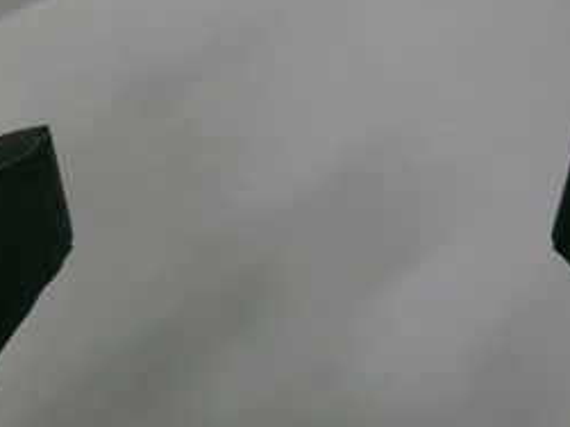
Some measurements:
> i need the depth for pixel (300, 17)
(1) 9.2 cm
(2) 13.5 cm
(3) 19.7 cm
3
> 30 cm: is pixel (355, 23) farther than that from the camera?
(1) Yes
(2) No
2
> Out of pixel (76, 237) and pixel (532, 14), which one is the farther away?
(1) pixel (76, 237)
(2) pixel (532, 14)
2
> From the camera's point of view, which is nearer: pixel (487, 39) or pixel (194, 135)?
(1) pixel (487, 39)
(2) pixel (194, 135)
2
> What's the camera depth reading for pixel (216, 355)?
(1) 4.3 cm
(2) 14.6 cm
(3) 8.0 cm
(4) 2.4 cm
2
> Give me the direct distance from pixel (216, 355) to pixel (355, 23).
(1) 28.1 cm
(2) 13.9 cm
2
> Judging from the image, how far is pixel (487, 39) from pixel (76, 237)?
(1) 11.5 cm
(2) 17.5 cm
2
